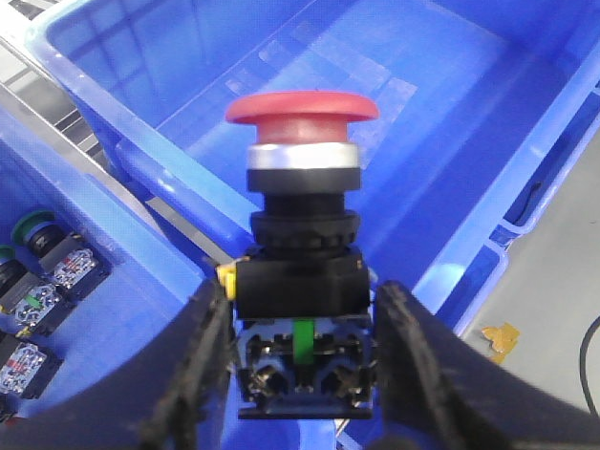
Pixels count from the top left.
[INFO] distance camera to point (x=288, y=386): 11 cm
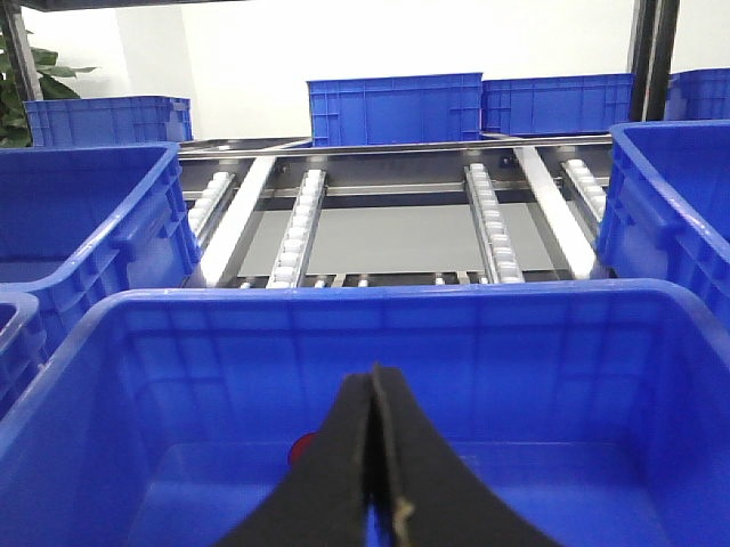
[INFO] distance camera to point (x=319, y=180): 103 cm
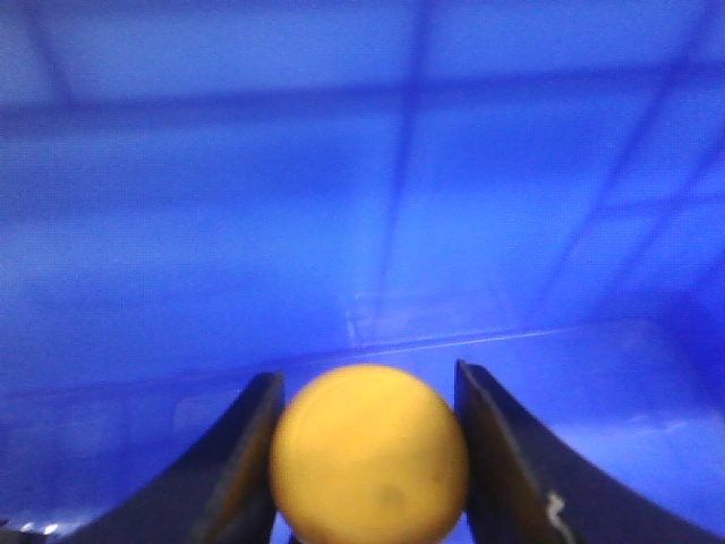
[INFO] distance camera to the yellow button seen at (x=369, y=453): 9 cm
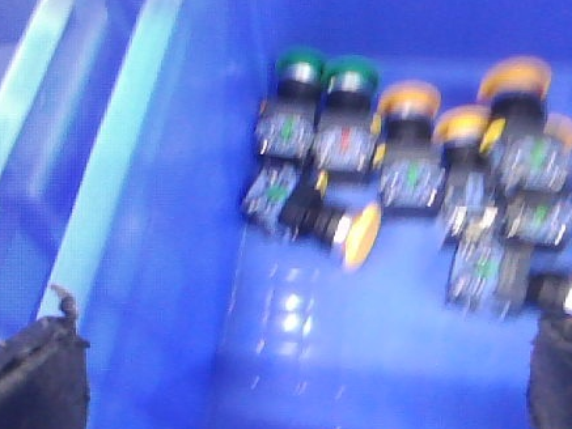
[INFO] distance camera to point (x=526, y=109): 35 cm
